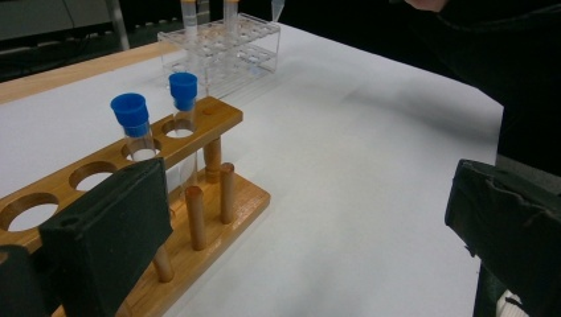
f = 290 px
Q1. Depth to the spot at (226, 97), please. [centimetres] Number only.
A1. 39.5

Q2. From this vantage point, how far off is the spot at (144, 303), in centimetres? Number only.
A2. 17.3

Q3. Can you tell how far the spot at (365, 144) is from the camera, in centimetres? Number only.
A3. 34.7

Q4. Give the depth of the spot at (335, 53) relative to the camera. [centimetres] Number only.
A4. 56.5

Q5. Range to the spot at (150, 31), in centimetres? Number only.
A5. 221.8

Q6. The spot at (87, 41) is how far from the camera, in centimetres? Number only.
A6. 192.9

